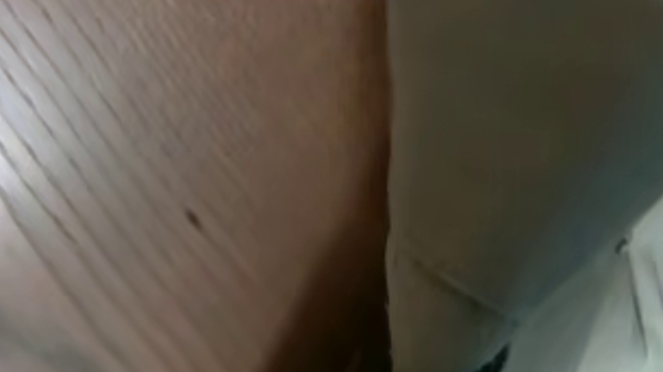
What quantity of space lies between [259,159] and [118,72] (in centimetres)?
5.1

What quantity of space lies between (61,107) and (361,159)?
3.70 inches

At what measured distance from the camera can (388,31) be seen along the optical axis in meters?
0.228

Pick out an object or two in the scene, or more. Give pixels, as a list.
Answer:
- shorts (533, 112)

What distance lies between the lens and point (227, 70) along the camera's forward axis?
0.732 feet

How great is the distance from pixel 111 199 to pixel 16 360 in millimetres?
60

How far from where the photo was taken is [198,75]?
22.2 cm

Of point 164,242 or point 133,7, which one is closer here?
point 133,7

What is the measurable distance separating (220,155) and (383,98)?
0.056 metres

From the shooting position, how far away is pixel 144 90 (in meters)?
0.220

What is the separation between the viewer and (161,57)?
218 millimetres

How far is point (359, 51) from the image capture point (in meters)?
0.229

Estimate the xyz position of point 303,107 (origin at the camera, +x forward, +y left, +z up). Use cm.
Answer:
(23.1, 0.9, 2.6)

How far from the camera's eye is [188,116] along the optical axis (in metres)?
0.225

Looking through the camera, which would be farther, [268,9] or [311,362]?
[311,362]

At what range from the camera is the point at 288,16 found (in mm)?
222

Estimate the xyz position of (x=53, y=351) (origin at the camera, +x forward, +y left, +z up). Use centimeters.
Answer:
(23.9, 8.7, -5.2)
